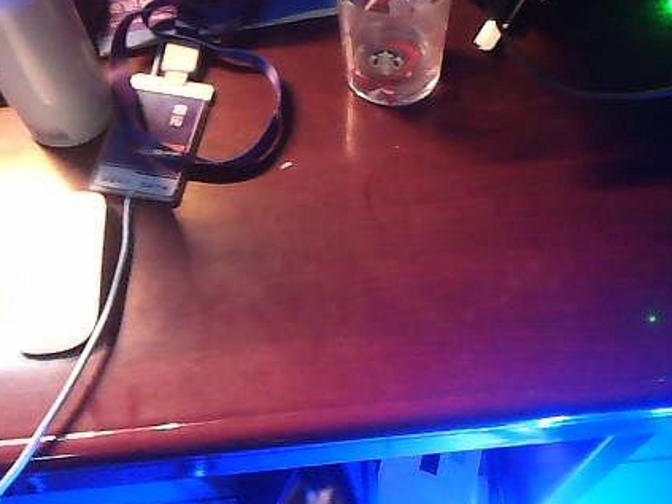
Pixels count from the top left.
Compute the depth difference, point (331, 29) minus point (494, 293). 11.9 centimeters
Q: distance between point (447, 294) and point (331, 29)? 24.8 centimeters
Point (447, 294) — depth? 45.4 centimeters
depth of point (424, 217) 48.2 centimeters
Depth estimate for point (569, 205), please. 48.1 centimeters
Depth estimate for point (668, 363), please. 42.4 centimeters
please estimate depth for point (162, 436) 42.6 centimeters
